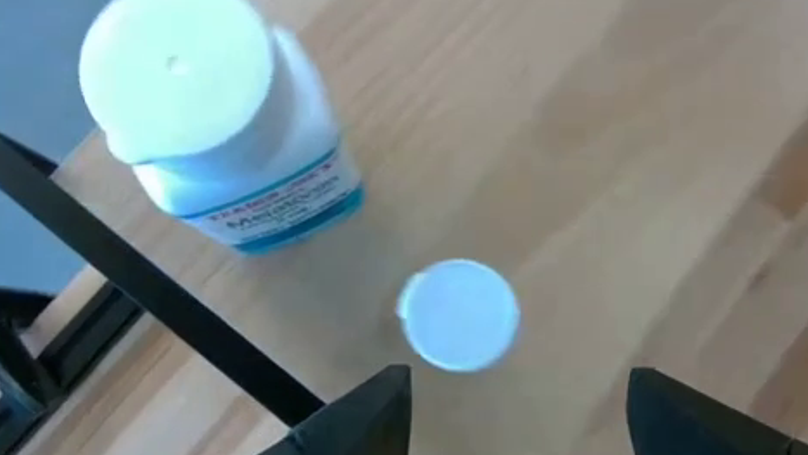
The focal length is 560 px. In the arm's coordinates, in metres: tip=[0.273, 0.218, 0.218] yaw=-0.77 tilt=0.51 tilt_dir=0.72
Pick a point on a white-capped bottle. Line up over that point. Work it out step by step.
White-capped bottle: pixel (201, 78)
Going straight down, the gripper lands at: (500, 393)
Error right in the image ≈ -0.067 m
Error up in the image ≈ 0.063 m
Image right, in the arm's axes = (cos(yaw), sin(yaw)) = (cos(-0.77), sin(-0.77)) = (0.718, -0.696)
Image up, in the arm's axes = (-sin(yaw), cos(yaw)) = (0.696, 0.718)
Move = error right × image right + error up × image up = -0.067 × (0.718, -0.696) + 0.063 × (0.696, 0.718) = (-0.004, 0.092) m
New position = tip + move = (0.273, 0.218) + (-0.004, 0.092) = (0.269, 0.310) m
Distance to move = √((-0.004)² + 0.092²) = 0.092 m
Lined up before moving (within 0.02 m)? 0.092 ≥ 0.02, so no
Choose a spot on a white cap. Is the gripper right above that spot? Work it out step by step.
White cap: pixel (459, 303)
Going straight down, the gripper lands at: (500, 393)
Error right in the image ≈ -0.015 m
Error up in the image ≈ 0.021 m
Image right, in the arm's axes = (cos(yaw), sin(yaw)) = (cos(-0.77), sin(-0.77)) = (0.718, -0.696)
Image up, in the arm's axes = (-sin(yaw), cos(yaw)) = (0.696, 0.718)
Move = error right × image right + error up × image up = -0.015 × (0.718, -0.696) + 0.021 × (0.696, 0.718) = (0.004, 0.026) m
New position = tip + move = (0.273, 0.218) + (0.004, 0.026) = (0.277, 0.244) m
Distance to move = √(0.004² + 0.026²) = 0.026 m
Lined up (within 0.02 m)? 0.026 ≥ 0.02, so no
